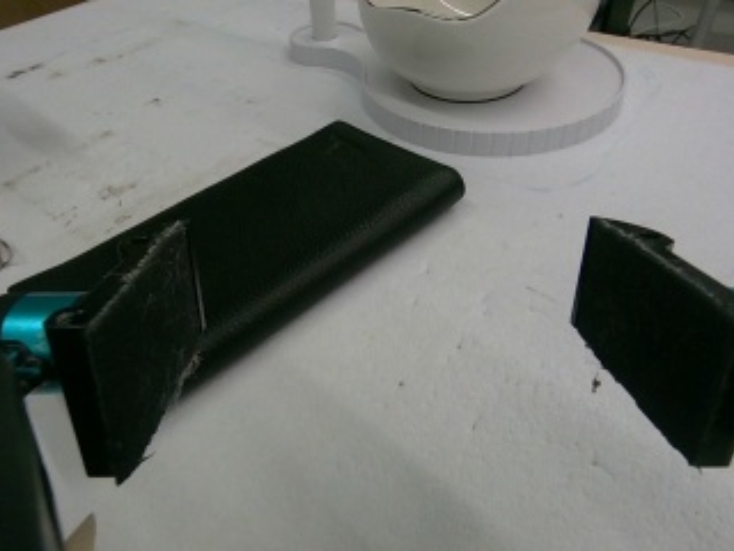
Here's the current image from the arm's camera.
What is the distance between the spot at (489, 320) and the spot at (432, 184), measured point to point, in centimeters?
The distance is about 7.4 centimeters.
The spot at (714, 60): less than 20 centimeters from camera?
Nope.
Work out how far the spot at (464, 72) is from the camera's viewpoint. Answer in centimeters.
27.3 centimeters.
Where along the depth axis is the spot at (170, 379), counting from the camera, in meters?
0.094 meters, roughly.
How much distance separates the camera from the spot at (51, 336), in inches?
The spot at (51, 336) sits about 2.7 inches away.
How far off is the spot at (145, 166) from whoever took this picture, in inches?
The camera is 11.8 inches from the spot at (145, 166).
